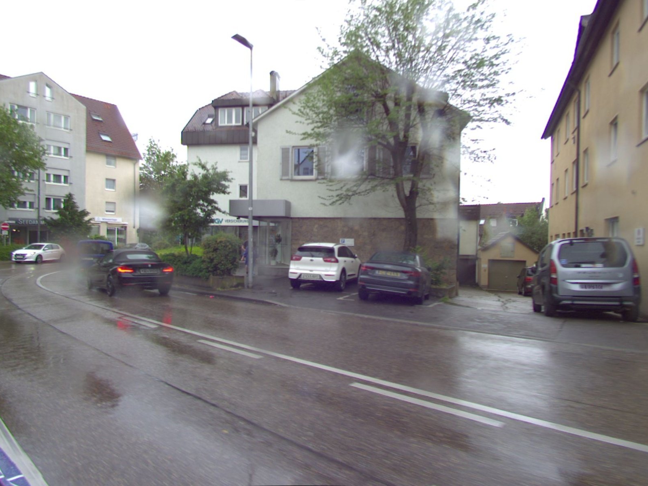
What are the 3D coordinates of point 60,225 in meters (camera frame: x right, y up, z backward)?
(-24.51, 1.56, -36.31)

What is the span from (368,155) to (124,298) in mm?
10873

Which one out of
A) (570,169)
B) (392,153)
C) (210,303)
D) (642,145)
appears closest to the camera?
(642,145)

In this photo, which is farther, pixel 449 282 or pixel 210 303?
pixel 449 282

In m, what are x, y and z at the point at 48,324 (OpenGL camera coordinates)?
(-27.05, -7.76, -38.31)

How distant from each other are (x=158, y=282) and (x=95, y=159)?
40.4 m

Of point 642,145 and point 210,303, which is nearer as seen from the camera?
point 642,145

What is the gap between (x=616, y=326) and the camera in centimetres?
885

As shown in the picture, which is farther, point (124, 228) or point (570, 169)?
point (124, 228)

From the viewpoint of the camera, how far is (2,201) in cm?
2977

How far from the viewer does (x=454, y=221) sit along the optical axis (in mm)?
16897

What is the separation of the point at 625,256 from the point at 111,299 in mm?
12458

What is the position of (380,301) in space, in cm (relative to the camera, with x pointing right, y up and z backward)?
(144, -146, -1052)

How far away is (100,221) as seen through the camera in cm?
4480

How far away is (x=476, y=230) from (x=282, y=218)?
1866 cm

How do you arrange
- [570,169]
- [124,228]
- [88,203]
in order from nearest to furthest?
1. [570,169]
2. [88,203]
3. [124,228]

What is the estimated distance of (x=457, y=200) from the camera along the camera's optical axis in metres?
13.9

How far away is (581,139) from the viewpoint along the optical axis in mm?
17740

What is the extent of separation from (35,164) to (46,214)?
9057 mm

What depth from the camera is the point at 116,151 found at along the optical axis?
4593cm

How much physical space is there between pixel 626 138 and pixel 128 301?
46.9 feet

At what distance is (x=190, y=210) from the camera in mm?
14733

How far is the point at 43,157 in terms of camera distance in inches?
1492
